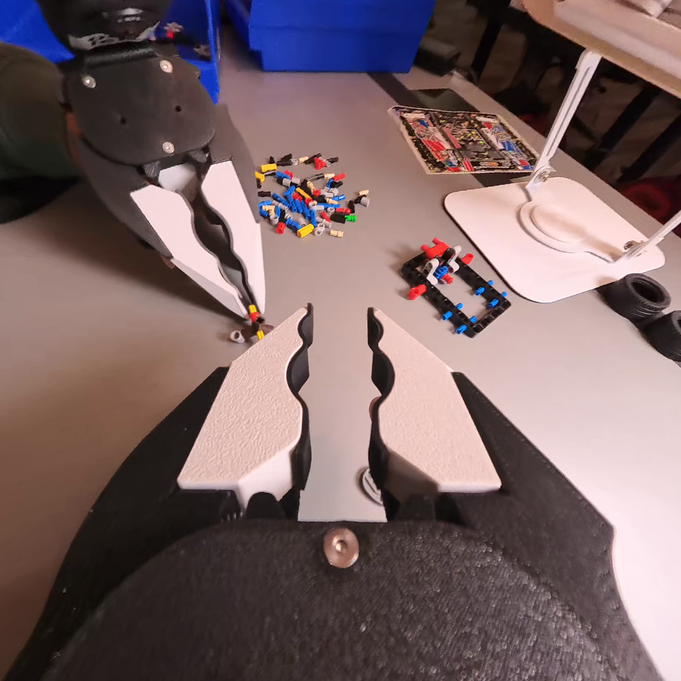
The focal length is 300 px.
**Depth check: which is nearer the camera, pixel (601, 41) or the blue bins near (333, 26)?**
pixel (601, 41)

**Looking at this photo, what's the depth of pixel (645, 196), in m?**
1.318 m

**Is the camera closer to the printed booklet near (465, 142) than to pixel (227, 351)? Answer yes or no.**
no

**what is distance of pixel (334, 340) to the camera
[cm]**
23.2 cm

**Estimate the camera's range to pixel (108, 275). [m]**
0.236 m

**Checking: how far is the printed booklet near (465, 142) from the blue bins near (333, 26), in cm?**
25.8 cm

